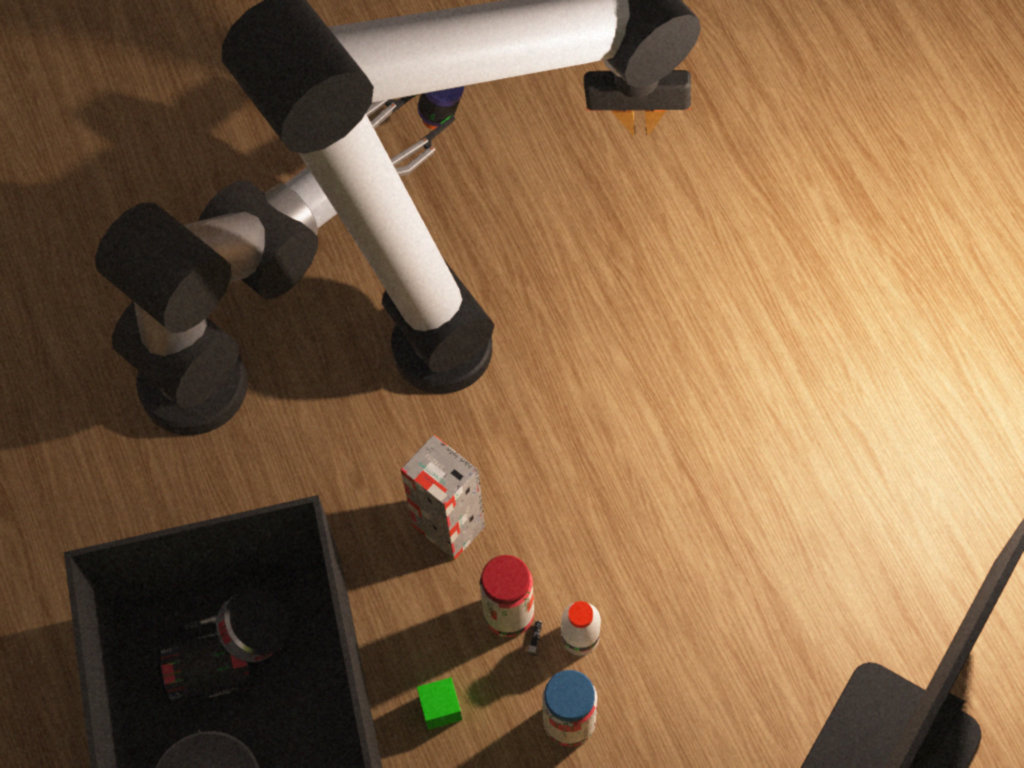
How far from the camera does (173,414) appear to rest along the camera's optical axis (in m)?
2.257

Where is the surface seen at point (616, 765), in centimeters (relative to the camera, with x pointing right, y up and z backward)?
(12.7, -46.3, -207.8)

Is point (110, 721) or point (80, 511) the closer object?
point (110, 721)

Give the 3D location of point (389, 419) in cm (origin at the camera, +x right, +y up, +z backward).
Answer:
(-16.3, -4.7, -228.4)

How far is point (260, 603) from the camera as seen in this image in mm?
2073

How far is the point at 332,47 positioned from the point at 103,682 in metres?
0.836

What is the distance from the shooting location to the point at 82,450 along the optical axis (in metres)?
2.277

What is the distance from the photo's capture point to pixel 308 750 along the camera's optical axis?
2.094 metres

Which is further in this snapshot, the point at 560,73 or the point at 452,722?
the point at 560,73

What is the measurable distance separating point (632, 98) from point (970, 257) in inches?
23.70

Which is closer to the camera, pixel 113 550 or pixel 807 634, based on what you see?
pixel 113 550

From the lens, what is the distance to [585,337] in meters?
2.328

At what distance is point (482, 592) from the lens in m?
2.048

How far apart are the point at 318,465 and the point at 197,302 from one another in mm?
318

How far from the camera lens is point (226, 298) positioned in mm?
2369

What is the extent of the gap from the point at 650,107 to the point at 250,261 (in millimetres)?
538

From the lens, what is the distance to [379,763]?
2.037 m
